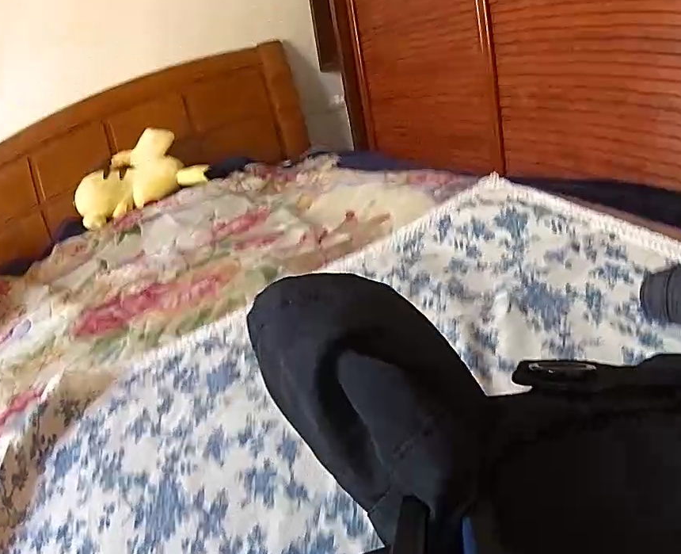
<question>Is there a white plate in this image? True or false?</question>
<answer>false</answer>
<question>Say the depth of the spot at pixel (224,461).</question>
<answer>424 mm</answer>
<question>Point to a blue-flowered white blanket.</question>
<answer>(131,492)</answer>
